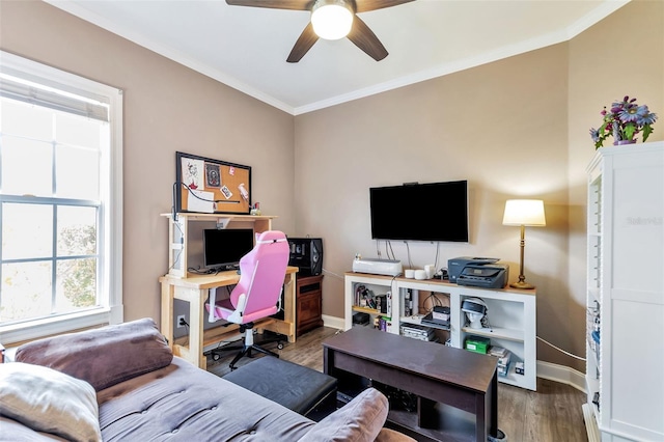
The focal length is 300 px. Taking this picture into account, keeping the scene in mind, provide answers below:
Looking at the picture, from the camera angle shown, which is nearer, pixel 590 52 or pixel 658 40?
pixel 658 40

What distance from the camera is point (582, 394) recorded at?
221 cm

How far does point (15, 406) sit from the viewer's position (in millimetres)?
858

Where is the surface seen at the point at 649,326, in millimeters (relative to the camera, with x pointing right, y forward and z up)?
(1444, 1360, -478)

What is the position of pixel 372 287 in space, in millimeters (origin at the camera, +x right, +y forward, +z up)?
(460, 3363, -751)

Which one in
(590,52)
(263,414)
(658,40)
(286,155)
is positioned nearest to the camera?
(263,414)

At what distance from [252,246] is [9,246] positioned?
1.80 meters

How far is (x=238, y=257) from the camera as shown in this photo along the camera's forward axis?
10.0 ft

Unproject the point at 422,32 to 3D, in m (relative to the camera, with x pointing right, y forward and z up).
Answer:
(0.74, 2.43, 1.53)

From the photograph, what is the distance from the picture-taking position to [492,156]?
108 inches

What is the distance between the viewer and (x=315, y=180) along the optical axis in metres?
3.88

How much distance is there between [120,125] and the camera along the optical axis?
7.69 feet

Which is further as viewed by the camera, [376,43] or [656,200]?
[376,43]

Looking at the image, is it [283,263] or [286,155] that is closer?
[283,263]

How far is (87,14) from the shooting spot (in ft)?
7.08

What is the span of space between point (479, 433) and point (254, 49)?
3125mm

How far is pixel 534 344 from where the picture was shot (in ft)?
7.40

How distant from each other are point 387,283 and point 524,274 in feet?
3.87

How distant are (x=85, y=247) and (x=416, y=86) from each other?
10.8ft

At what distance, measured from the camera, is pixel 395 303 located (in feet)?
9.57

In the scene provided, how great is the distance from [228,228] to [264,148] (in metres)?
1.11

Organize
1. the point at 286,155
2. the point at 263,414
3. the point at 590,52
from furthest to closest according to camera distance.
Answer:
1. the point at 286,155
2. the point at 590,52
3. the point at 263,414

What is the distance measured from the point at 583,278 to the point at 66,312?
3847 mm
